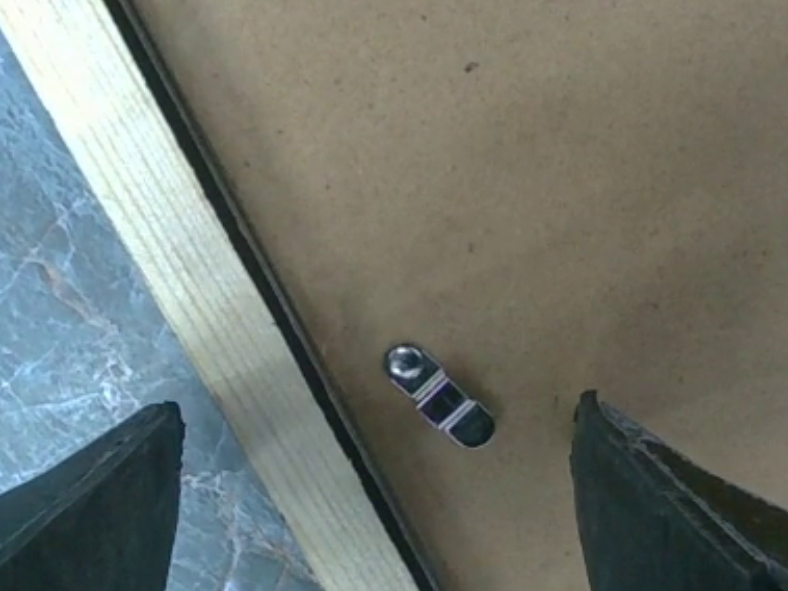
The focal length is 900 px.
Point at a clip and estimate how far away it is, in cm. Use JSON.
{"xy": [439, 394], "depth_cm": 15.7}
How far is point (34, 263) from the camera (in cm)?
15.6
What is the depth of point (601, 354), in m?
0.16
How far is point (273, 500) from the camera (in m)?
0.17
